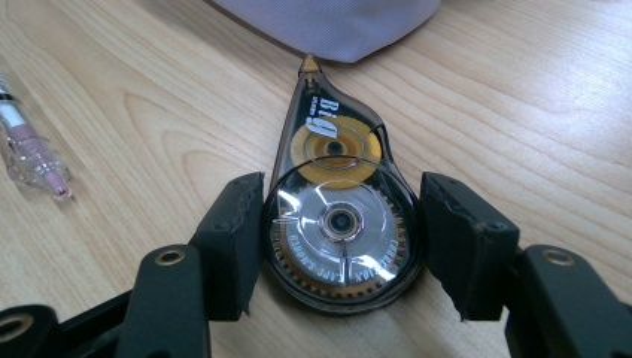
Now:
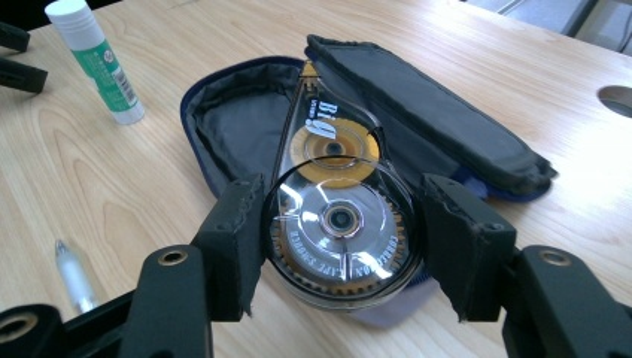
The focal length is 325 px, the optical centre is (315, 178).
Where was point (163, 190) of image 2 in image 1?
out of view
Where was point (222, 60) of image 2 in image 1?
out of view
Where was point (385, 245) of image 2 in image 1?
moved
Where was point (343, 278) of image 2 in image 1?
moved
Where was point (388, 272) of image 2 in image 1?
moved
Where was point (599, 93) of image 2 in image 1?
out of view
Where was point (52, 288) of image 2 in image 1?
out of view
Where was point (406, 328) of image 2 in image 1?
[373, 75]
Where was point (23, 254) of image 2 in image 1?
out of view
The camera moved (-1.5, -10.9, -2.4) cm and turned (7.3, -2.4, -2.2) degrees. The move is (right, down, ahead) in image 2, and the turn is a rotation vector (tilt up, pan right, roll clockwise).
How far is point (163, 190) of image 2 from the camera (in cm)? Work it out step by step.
Same point in image 1: out of view, so can't triangulate
Estimated depth: about 23.8 cm
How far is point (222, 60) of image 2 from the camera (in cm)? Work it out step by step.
Same point in image 1: out of view, so can't triangulate
Estimated depth: about 34.4 cm
